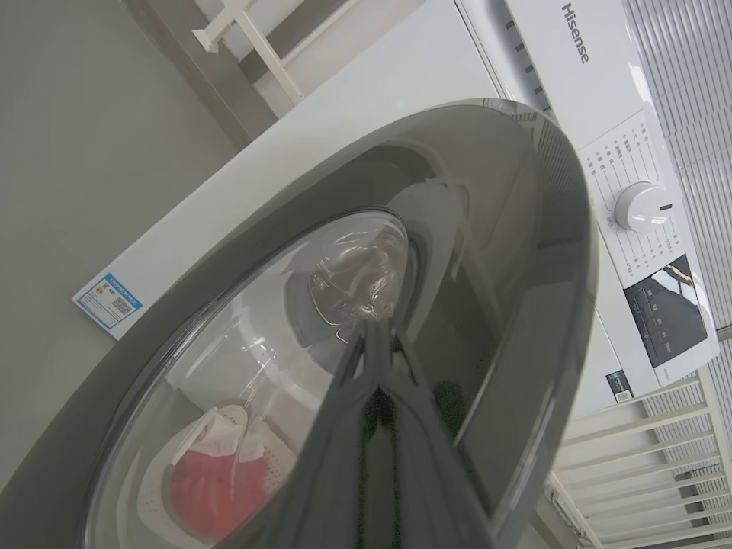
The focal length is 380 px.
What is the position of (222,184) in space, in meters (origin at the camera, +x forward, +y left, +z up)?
(0.440, 0.169, 0.107)

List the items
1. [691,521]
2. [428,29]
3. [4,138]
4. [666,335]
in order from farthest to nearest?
[691,521] > [4,138] > [666,335] > [428,29]

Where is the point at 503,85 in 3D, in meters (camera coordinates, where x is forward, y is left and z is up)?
(0.353, -0.135, 0.185)

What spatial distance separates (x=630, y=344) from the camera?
488 mm

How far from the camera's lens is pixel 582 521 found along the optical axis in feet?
6.375

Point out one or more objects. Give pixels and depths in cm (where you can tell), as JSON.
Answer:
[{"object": "door", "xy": [546, 268]}, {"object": "white dial", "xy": [640, 206], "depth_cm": 38.2}, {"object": "white railing", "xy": [653, 435], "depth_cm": 157.4}]

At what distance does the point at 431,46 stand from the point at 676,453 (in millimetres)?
2078

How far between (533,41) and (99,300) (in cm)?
68.7

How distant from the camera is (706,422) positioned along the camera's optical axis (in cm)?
145.3

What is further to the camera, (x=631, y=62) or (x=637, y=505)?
(x=637, y=505)

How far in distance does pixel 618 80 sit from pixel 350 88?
26.5 cm

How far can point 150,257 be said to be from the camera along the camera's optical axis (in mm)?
524

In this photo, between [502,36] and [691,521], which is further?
[691,521]

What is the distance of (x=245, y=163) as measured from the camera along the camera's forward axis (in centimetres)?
42.2

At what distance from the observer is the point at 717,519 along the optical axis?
167.8cm

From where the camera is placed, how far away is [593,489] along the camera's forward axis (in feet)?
6.025

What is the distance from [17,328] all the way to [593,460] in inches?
85.04

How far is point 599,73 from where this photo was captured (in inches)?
13.61
